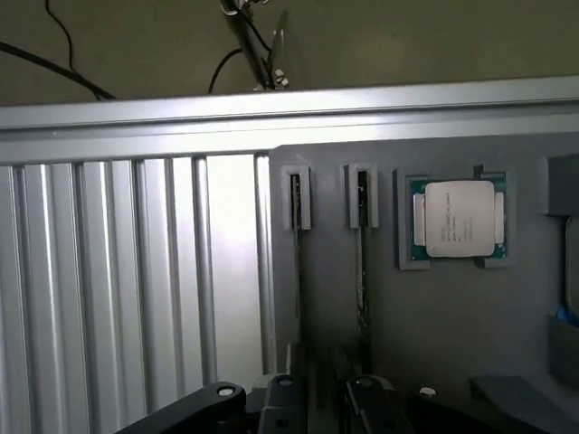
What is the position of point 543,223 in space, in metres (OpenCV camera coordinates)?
(0.148, 0.001, 0.205)

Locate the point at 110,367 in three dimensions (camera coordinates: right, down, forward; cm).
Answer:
(-11.9, 9.8, 23.5)

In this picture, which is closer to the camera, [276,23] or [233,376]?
[233,376]

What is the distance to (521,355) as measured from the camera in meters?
0.210

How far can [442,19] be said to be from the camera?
104.4 centimetres

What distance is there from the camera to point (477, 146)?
206 mm

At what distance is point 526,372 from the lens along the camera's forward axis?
0.210 m

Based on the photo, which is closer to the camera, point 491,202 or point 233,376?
point 491,202

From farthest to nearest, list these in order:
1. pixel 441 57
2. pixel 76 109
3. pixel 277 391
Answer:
pixel 441 57
pixel 76 109
pixel 277 391

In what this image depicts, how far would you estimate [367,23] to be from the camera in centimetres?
105.4

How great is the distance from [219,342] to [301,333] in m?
0.056

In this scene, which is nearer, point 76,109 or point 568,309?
point 568,309

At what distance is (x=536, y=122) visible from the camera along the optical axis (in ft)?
0.690

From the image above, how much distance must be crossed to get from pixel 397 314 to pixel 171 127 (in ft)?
0.601

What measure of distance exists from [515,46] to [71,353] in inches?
50.73

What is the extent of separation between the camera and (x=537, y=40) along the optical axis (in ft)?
3.382

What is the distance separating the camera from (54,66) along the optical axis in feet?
1.258

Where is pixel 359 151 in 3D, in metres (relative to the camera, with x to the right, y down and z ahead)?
(0.042, -0.041, 0.211)

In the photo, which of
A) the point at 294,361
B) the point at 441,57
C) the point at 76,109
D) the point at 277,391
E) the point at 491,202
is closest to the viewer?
the point at 277,391

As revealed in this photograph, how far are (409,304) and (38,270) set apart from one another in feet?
0.789

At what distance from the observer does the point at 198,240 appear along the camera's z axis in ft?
0.757

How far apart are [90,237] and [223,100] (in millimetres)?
124

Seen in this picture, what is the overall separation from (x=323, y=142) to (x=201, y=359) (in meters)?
0.160
